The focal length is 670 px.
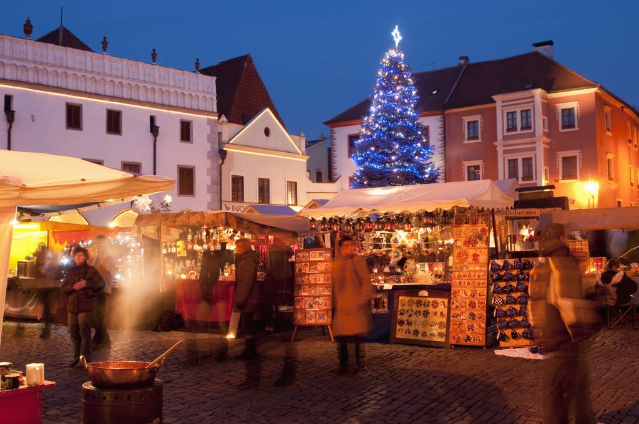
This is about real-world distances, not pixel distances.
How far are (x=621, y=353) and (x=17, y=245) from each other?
14171mm

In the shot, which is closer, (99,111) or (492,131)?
(99,111)

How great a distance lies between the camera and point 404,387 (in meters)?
8.03

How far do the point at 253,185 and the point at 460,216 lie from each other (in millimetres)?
24012

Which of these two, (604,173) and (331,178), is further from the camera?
(331,178)

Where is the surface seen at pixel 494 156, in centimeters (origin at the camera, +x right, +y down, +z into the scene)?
(1057, -337, 4050)

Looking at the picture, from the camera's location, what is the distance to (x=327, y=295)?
1148cm

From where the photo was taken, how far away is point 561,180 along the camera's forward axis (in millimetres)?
38656

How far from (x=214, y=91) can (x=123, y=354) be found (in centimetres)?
2370

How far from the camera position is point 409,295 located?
11.3 metres

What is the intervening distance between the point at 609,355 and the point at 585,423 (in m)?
4.95

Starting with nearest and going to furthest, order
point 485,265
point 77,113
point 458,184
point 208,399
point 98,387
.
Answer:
point 98,387
point 208,399
point 485,265
point 458,184
point 77,113

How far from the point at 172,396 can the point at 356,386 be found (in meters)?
2.18

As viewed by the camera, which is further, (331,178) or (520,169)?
(331,178)

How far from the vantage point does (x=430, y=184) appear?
44.3 feet

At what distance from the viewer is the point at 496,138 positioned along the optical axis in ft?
132

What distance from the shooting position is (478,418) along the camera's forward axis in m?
6.59

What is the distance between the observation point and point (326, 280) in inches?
450

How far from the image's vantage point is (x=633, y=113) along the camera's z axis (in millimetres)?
46969

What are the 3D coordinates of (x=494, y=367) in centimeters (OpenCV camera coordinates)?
(237, 211, 909)

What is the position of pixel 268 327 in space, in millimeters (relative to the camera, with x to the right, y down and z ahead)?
(-1028, 2326, 13555)

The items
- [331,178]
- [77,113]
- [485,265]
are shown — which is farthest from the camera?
[331,178]

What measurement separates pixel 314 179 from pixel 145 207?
21.5 meters
